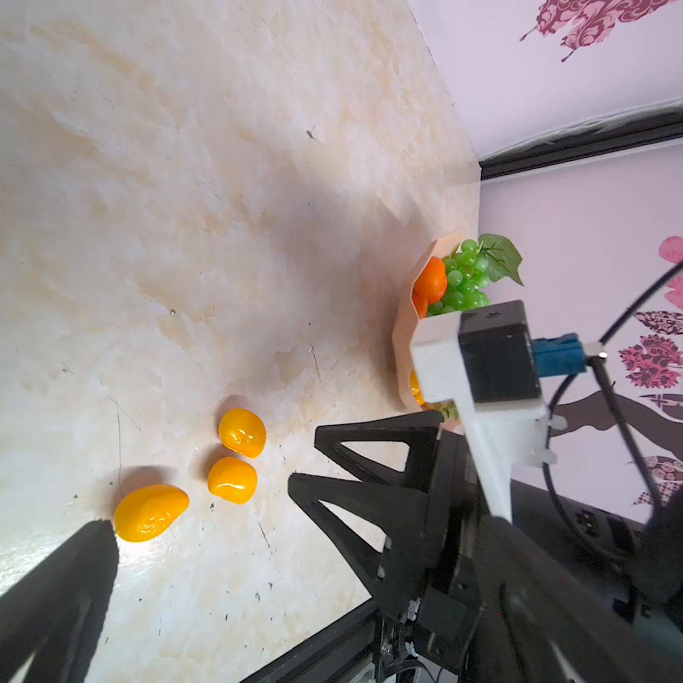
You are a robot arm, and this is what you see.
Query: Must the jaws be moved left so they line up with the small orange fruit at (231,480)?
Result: Yes
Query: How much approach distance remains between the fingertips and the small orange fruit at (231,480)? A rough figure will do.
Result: 11 centimetres
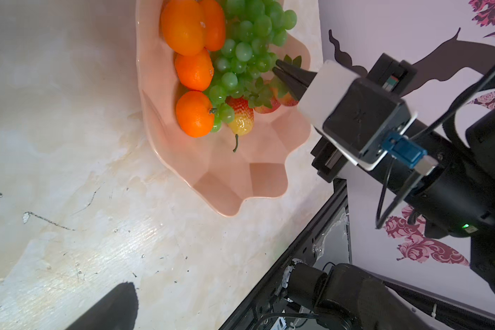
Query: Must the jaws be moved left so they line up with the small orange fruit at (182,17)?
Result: Yes
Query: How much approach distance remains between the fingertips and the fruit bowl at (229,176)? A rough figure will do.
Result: 18 centimetres
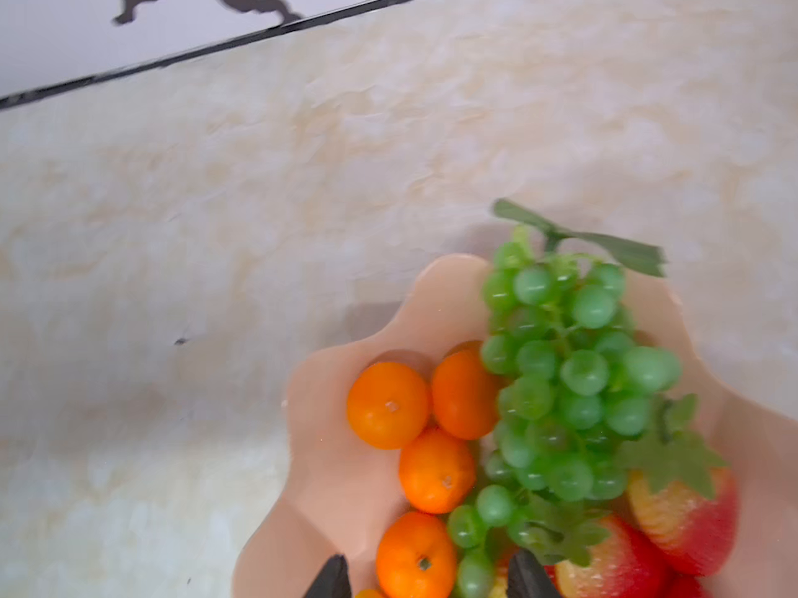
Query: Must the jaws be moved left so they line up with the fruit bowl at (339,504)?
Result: Yes
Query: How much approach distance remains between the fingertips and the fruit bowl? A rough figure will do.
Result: 11 centimetres
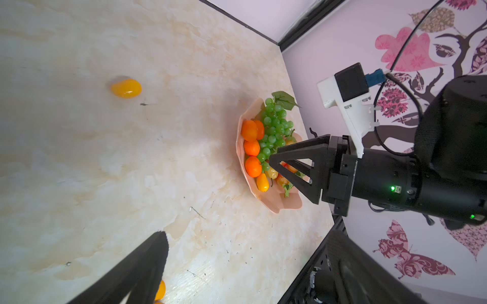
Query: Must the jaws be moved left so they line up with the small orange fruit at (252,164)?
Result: No
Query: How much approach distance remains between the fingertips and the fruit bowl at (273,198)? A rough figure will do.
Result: 23 centimetres
